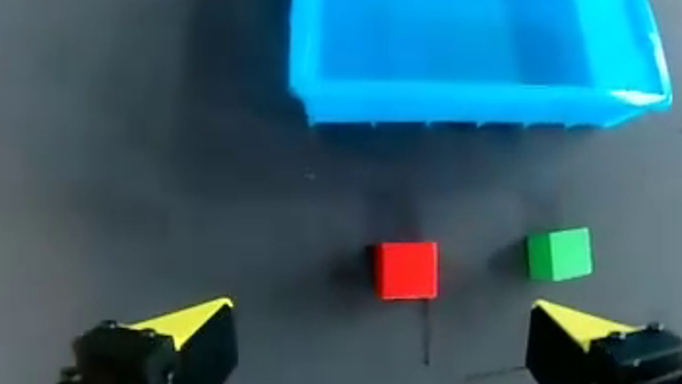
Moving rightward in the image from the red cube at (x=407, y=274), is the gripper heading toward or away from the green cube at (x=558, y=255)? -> toward
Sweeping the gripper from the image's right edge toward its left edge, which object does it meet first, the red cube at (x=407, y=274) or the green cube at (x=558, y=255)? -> the green cube
